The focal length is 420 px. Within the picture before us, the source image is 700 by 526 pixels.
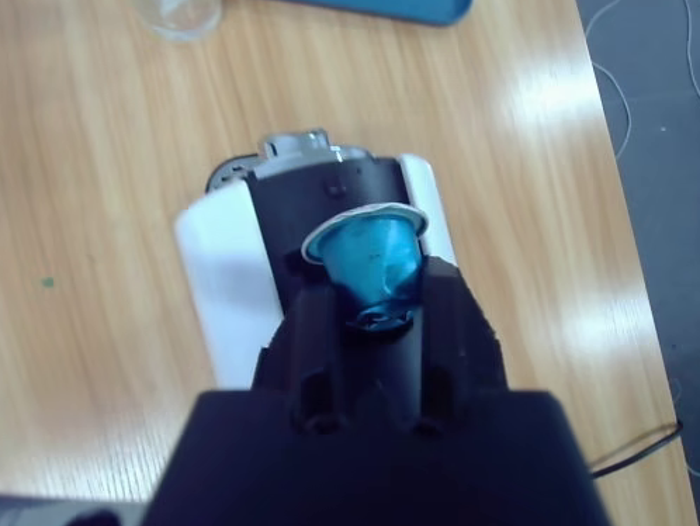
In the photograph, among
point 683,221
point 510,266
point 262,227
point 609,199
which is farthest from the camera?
point 683,221

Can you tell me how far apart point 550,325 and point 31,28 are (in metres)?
0.486

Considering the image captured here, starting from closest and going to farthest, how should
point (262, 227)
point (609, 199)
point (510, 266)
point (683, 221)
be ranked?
point (262, 227)
point (510, 266)
point (609, 199)
point (683, 221)

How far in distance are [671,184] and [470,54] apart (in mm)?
1443

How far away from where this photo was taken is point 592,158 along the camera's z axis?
1.394ft

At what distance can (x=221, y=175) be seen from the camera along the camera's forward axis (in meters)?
0.314

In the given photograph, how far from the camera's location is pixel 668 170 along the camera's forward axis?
142.4cm

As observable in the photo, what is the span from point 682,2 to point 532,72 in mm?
1741

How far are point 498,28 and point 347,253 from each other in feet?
1.339

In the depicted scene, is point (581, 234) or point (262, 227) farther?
point (581, 234)

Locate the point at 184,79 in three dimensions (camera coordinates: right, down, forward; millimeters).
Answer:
(-126, -140, 343)

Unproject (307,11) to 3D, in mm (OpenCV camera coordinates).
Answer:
(-35, -211, 372)

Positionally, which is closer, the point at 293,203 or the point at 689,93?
the point at 293,203

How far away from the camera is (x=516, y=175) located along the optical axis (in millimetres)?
402

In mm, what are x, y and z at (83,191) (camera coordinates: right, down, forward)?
(-190, -50, 316)

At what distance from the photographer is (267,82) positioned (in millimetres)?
357

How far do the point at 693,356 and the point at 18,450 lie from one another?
5.928 feet

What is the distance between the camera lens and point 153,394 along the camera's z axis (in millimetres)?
309

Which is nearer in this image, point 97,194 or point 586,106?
point 97,194

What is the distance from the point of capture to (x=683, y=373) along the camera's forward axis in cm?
134.5

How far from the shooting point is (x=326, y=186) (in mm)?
131

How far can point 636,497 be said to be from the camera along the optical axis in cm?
39.3

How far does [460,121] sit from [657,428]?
0.378 m
